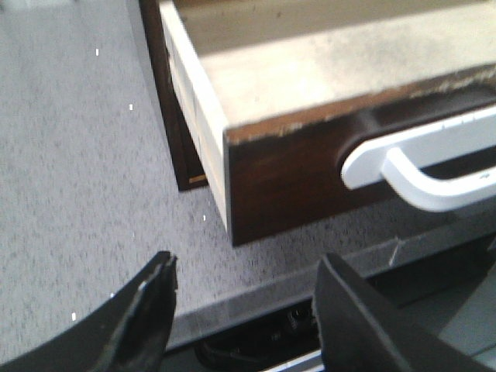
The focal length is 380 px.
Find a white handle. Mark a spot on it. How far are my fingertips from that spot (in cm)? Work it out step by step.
Where the fingertips would meet: at (247, 279), depth ≈ 11.6 cm
White handle: at (391, 158), depth ≈ 17.5 cm
Ahead = object depth - fingertip depth = 17.5 - 11.6 = 5.9 cm
Right of the fingertips ≈ 6.6 cm
Down from the fingertips ≈ -3.9 cm
Distance = √(ahead² + right² + down²) = √(5.9² + 6.6² + (-3.9)²) = 9.7 cm
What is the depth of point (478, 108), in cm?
18.5
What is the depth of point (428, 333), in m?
0.075
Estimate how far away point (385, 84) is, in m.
0.297
